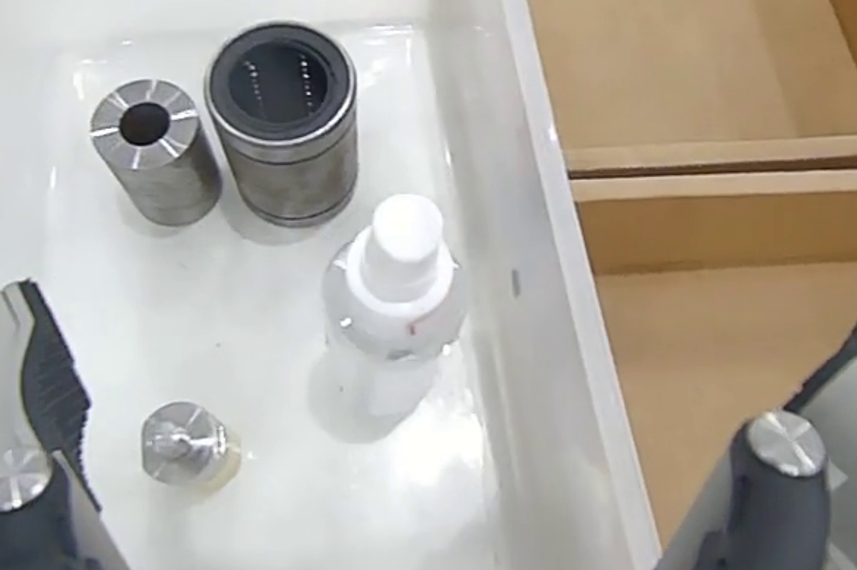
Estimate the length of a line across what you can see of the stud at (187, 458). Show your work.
Physical span ≈ 2.6 cm
Edges: (178, 489), (203, 406)
Apparent span = √((203 − 178)² + (489 − 406)²) = 87 px
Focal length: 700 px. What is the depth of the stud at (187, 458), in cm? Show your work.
Distance = focal length × physical span ÷ apparent span = 700 × 2.6 ÷ 87 = 20.9 cm
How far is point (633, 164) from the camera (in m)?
0.240
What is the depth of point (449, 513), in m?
0.258
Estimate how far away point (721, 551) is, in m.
0.075
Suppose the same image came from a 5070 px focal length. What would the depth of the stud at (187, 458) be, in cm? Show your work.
Distance = focal length × physical span ÷ apparent span = 5070 × 2.6 ÷ 87 = 151.5 cm
